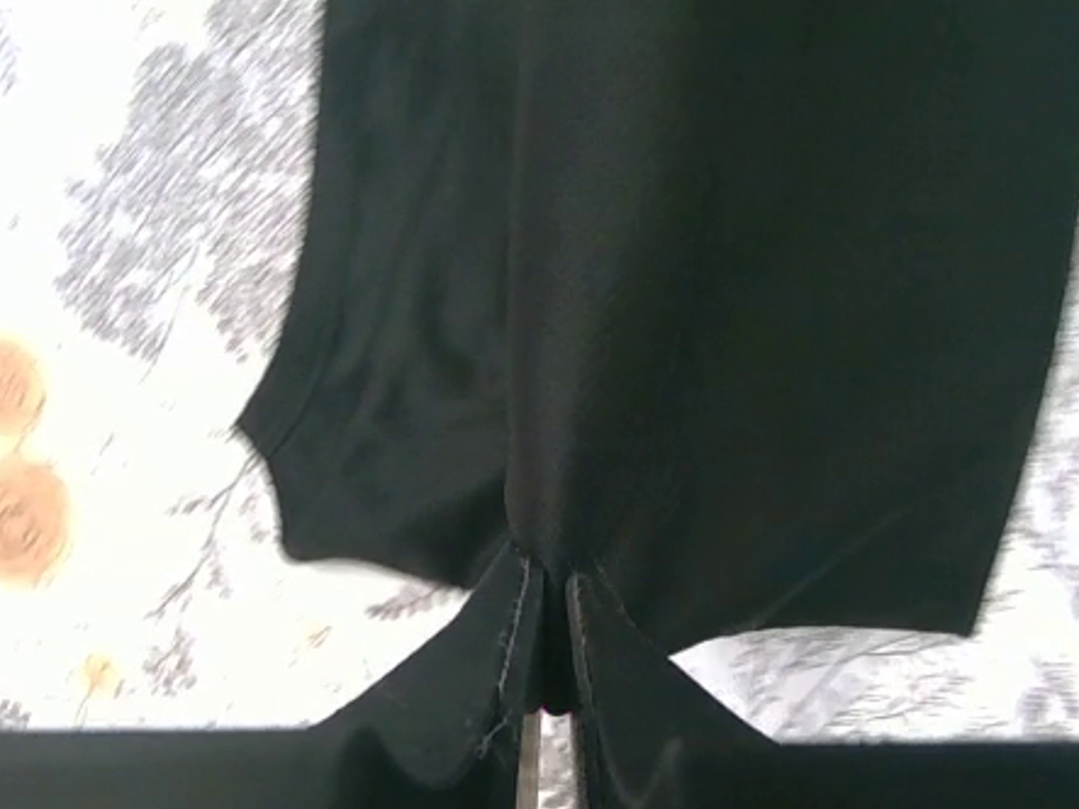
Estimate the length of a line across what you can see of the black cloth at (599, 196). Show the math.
Real span ≈ 21.1 cm
Edges: (320, 141), (1063, 289)
Span in the image = √((1063 − 320)² + (289 − 141)²) = 758 px
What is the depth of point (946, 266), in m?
0.258
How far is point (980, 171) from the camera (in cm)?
25.6
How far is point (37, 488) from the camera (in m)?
0.281
